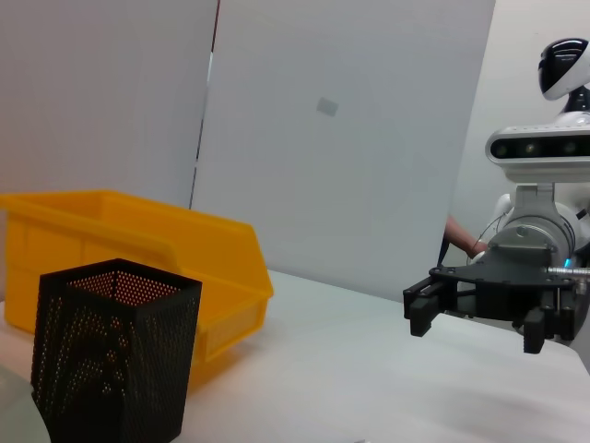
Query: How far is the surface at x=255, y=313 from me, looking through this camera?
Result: Its depth is about 525 millimeters.
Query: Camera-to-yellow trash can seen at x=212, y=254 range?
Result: 558 millimeters, roughly.
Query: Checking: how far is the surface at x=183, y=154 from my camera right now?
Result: Approximately 861 millimeters.
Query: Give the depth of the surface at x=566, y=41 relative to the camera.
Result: Maybe 1869 millimeters.
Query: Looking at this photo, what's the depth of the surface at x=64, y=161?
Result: The depth is 629 millimeters.
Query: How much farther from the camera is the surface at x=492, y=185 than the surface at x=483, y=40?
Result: The surface at x=492, y=185 is 1657 millimeters farther back.
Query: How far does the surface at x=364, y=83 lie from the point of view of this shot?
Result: I'd say 814 millimeters.
